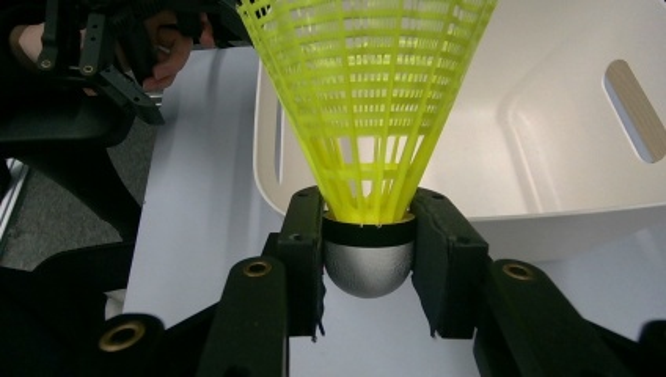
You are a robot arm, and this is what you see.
1. Depth reading at the surface at (178, 206)? Reply in plain English.
That's 33.8 cm.
2. How much is the distance from the surface at (390, 217) to the surface at (526, 223)? Reply in plain English.
About 11.8 cm, straight-line.
3. Depth reading at the surface at (605, 324)? Reply in plain English.
Depth: 27.3 cm.
4. Check: the surface at (526, 223) nearer than 9 cm to camera? Return a boolean.
False
5. Measured from the camera, is the surface at (390, 217) farther than the surface at (413, 330)? Return a boolean.
False
6. Estimate how far the surface at (32, 132) lies from the surface at (574, 269) in the physical scene. Reply in plain English.
48.5 cm
7. What's the depth to the surface at (574, 269)? Reply in plain English.
29.2 cm.
8. For this image, determine the depth of the surface at (32, 132). Reply in plain English.
29.5 cm, roughly.
